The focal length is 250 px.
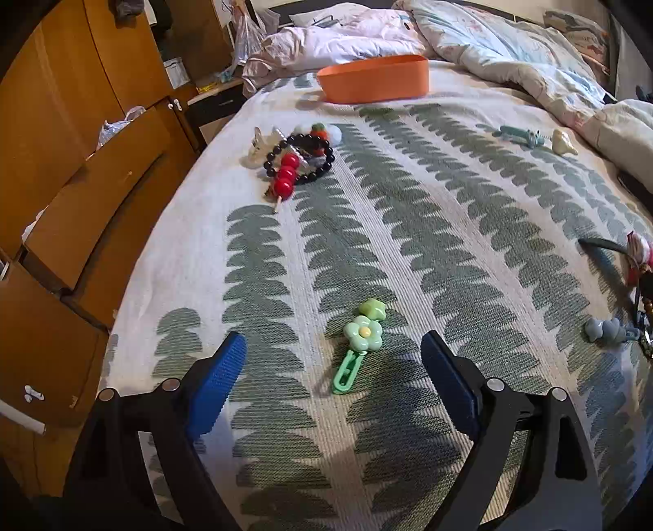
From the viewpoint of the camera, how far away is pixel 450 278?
0.468 feet

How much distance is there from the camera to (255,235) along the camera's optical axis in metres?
0.19

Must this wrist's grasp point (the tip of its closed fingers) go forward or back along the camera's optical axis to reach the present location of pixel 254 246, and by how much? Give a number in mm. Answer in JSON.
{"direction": "forward", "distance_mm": 57}

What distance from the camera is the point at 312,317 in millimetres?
144

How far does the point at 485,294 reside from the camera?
0.426ft

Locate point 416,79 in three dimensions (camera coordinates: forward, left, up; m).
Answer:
(0.311, -0.145, 0.307)

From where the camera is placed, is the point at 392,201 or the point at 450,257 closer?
the point at 450,257

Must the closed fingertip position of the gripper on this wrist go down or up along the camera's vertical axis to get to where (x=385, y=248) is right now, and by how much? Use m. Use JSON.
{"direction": "up", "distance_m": 0.047}

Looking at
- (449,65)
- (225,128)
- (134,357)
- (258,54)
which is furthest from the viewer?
(258,54)

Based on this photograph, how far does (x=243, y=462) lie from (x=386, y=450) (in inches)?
2.77

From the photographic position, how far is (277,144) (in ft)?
0.80

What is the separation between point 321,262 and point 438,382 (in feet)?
0.35

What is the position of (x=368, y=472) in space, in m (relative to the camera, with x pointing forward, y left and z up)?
(0.085, -0.019, -0.093)

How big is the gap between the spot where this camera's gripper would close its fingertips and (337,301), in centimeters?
2.4

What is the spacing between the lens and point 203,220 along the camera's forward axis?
0.22m

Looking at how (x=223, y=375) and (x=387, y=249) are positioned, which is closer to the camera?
(x=223, y=375)

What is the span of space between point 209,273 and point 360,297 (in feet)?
0.37

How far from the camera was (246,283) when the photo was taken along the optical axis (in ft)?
0.54

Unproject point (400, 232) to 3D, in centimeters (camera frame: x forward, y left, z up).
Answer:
(17.4, -5.2, 2.4)

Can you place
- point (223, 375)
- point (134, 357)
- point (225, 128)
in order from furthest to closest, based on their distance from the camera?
point (225, 128)
point (134, 357)
point (223, 375)

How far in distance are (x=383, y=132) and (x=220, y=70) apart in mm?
1642

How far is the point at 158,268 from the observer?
0.20m

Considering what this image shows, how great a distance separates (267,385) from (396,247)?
0.12 meters

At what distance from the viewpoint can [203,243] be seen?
19.9 centimetres

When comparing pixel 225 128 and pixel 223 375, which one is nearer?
pixel 223 375

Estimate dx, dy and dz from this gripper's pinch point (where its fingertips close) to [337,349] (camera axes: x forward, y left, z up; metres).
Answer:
(0.000, -0.006, -0.010)

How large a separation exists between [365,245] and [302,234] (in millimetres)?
49
